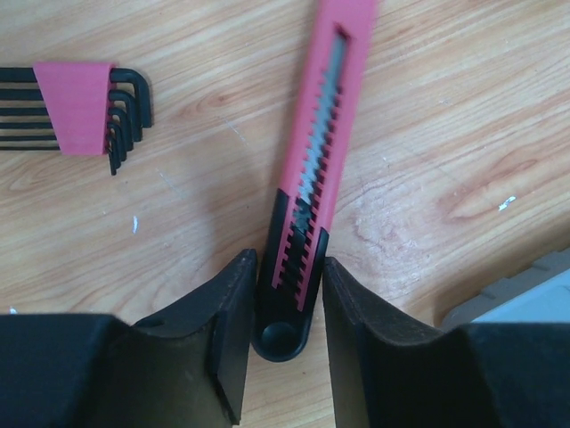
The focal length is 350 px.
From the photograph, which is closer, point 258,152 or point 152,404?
point 152,404

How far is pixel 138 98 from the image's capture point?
0.14m

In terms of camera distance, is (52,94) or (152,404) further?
(52,94)

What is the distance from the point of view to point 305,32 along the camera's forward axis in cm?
14.2

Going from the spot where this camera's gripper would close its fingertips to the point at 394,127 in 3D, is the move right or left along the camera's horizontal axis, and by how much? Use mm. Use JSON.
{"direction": "right", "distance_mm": 45}

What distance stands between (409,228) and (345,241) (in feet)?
0.10

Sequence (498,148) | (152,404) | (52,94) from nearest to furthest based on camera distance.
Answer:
(152,404)
(52,94)
(498,148)

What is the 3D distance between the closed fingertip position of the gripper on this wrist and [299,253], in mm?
13

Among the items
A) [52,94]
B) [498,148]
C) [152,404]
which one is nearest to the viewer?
[152,404]

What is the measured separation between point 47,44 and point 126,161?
0.05 metres

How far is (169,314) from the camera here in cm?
8.0

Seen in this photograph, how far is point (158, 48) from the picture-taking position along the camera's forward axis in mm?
139

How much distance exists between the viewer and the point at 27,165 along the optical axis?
140 millimetres

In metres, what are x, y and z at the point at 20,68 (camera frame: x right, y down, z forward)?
(-0.103, -0.056, 0.130)

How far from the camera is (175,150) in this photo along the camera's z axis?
5.66 inches

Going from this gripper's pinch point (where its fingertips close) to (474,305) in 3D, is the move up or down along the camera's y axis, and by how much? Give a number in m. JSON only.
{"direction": "down", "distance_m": 0.020}

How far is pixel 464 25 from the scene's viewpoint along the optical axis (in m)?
0.15

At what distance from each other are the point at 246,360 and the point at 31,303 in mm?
103

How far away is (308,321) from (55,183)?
4.66 inches

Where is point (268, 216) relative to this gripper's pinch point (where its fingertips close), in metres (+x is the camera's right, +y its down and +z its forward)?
(-0.009, -0.019, 0.001)

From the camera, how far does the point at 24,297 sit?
5.75 inches

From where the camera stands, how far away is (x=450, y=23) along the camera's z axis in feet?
0.48

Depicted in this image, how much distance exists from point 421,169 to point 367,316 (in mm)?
92

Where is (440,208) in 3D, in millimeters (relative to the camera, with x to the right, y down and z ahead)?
(67, -4, 155)

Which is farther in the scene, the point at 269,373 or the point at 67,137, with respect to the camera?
the point at 269,373

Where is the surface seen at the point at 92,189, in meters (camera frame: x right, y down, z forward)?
(-0.082, -0.011, 0.143)
